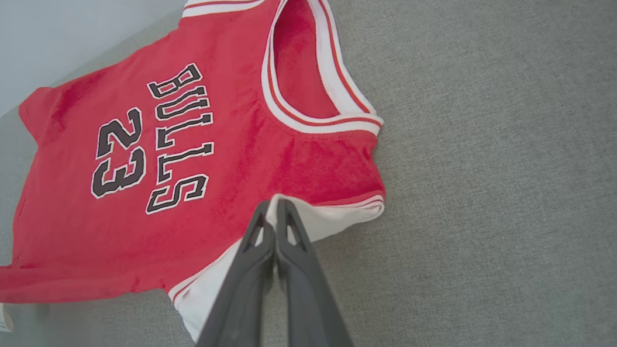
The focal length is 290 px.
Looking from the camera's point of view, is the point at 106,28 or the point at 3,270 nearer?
the point at 3,270

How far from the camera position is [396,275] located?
191mm

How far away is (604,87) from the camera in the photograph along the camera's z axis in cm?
19.3

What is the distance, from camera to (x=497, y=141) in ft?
0.649

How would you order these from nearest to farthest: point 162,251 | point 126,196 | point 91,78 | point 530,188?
1. point 530,188
2. point 162,251
3. point 126,196
4. point 91,78

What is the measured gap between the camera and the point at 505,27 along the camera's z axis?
22.6cm

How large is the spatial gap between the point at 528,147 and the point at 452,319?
12.0cm

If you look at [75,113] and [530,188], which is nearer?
[530,188]

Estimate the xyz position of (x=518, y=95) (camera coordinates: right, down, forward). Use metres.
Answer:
(0.141, -0.052, 0.205)

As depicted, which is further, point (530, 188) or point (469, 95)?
point (469, 95)

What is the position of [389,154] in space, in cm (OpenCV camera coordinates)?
(5.8, -1.3, 21.4)

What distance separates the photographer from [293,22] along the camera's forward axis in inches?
10.83

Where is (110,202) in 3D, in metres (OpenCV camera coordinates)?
(-0.201, 0.028, 0.273)

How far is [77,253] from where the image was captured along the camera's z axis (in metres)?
0.267

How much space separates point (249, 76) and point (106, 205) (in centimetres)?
19.3

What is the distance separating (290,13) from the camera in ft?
0.908

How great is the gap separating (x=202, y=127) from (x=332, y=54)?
134 millimetres

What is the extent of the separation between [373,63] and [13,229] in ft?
1.504

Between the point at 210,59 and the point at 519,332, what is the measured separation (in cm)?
33.6

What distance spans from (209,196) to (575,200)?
251 mm

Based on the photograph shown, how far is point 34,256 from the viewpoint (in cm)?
28.4

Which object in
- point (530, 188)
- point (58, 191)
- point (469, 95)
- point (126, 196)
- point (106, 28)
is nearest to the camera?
point (530, 188)

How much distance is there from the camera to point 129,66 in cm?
33.7
